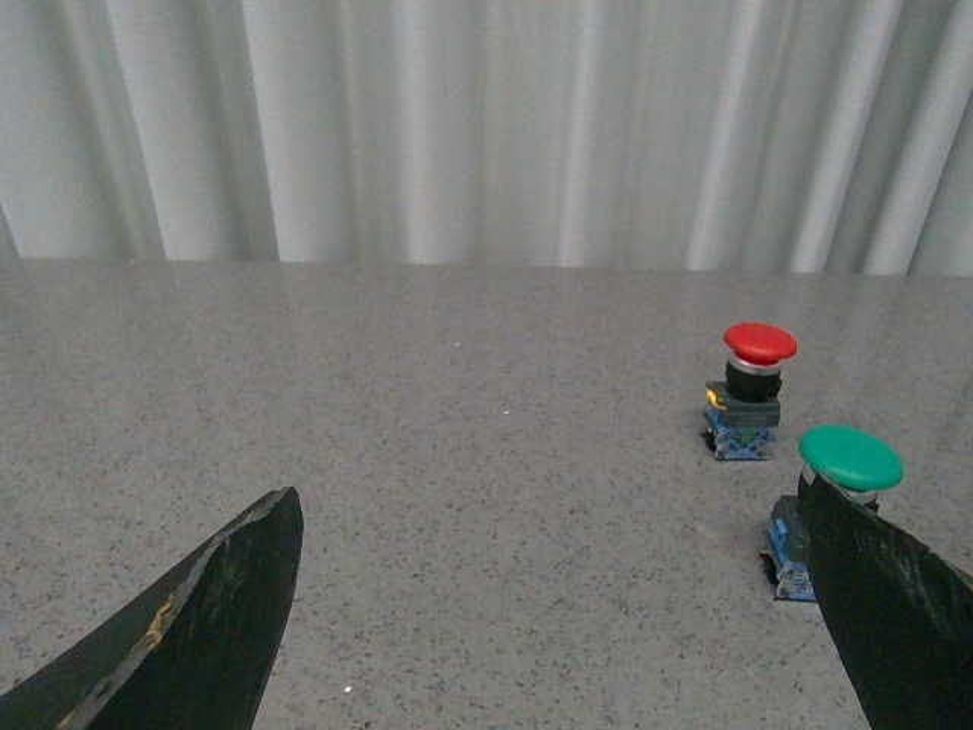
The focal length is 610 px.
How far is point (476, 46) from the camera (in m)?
0.581
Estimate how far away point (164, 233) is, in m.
0.653
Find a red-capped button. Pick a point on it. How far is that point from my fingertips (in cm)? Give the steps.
Where the fingertips would meet: pixel (547, 484), depth ~ 10.2 cm
Red-capped button: pixel (757, 342), depth ~ 33.1 cm
Ahead = object depth - fingertip depth = 33.1 - 10.2 = 22.9 cm
Right of the fingertips ~ 13.9 cm
Down from the fingertips ~ -3.5 cm
Total distance = sqrt(ahead**2 + right**2 + down**2) = sqrt(22.9**2 + 13.9**2 + (-3.5)**2) = 27.0 cm
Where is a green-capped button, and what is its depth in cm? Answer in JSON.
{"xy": [849, 455], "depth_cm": 24.4}
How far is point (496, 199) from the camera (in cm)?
64.9
